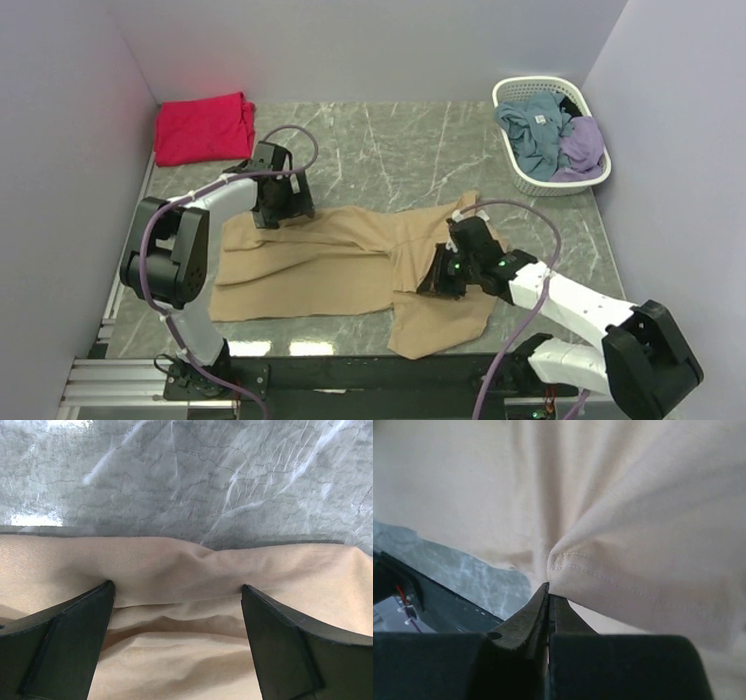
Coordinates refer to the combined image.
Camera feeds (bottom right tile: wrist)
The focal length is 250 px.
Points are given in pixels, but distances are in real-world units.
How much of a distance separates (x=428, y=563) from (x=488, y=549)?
0.16 metres

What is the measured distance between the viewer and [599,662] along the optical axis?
0.03m

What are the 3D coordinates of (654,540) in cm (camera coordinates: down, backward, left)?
(-1.0, -13.9, -5.2)

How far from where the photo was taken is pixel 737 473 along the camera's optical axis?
0.10m

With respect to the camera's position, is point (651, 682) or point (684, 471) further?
point (684, 471)

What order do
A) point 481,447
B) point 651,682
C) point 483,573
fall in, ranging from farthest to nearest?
point 483,573, point 481,447, point 651,682

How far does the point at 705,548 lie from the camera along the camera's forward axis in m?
0.12

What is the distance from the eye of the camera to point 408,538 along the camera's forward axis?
1.146 feet

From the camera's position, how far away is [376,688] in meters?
0.03

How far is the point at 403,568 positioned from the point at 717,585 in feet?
1.44

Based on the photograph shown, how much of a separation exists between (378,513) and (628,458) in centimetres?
38.3

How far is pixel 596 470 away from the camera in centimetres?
14.1

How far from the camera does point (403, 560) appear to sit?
0.41m

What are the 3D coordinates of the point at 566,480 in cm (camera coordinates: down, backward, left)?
(-4.9, -15.6, -0.4)

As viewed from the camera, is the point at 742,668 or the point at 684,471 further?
the point at 742,668

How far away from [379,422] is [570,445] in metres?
0.23

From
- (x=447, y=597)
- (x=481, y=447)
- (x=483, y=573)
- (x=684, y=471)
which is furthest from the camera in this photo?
(x=447, y=597)

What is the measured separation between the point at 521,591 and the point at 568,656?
0.21m

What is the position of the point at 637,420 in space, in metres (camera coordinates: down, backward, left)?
(-0.065, -0.117, -0.036)

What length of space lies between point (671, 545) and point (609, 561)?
38 mm

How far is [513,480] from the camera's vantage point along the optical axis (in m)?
0.18

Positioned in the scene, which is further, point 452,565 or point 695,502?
point 452,565

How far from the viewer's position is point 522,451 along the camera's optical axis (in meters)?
0.16
